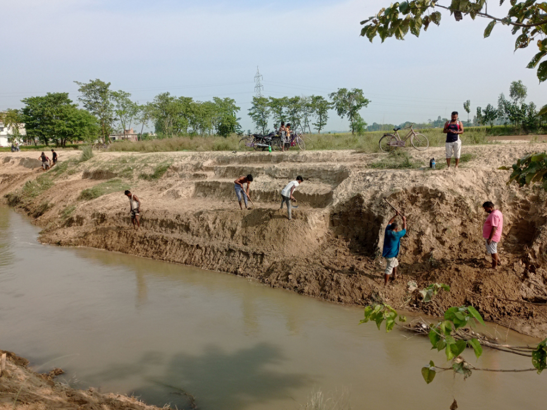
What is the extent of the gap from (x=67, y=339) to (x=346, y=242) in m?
6.05

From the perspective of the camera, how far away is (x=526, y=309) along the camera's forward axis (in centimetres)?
689

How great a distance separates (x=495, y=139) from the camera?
14.0 m

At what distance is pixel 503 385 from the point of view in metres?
5.26

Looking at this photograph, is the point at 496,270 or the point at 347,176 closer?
the point at 496,270

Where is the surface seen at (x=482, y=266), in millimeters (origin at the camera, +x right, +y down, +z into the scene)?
(3927, 1160, 7599)

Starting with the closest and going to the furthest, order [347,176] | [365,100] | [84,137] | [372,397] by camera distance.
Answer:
[372,397], [347,176], [365,100], [84,137]

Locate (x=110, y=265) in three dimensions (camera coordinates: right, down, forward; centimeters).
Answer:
(-440, 162, 1080)

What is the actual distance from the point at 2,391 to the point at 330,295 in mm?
5669

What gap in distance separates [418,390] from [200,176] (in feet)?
38.3

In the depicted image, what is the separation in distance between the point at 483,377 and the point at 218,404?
11.5 ft

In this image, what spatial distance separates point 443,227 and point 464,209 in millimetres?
632

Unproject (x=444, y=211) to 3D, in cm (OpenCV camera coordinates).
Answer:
(369, 14, 872)

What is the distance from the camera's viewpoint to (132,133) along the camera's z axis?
50.8m

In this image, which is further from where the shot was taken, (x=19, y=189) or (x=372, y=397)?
(x=19, y=189)

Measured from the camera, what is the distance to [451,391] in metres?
5.10

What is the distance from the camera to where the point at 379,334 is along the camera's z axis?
6.79 m

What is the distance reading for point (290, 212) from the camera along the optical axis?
10.1 meters

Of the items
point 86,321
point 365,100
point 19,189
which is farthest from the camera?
point 365,100

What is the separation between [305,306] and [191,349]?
8.40ft

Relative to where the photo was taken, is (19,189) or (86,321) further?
(19,189)

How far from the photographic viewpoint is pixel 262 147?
1693 cm

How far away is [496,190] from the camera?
883 centimetres
